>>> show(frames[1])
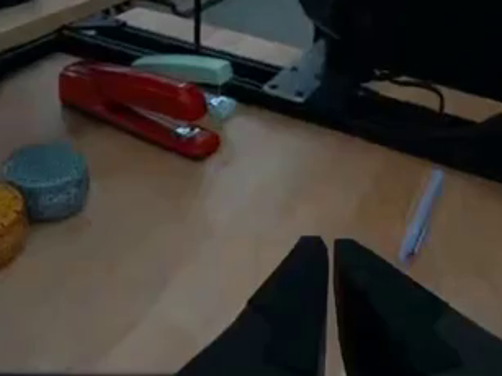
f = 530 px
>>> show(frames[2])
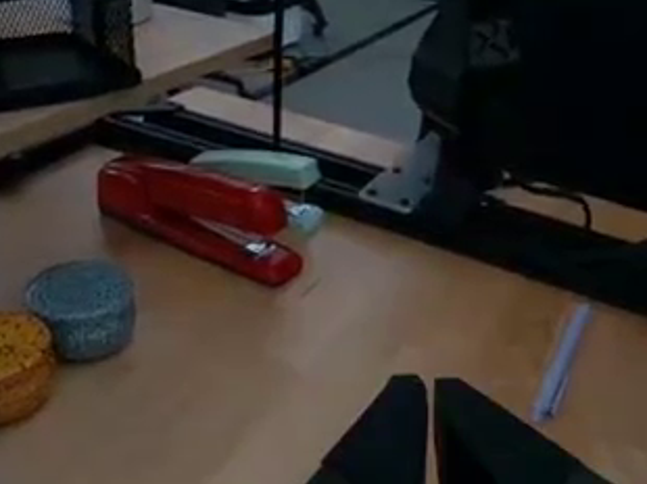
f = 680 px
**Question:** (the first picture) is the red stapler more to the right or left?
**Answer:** left

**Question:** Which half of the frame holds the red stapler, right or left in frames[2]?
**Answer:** left

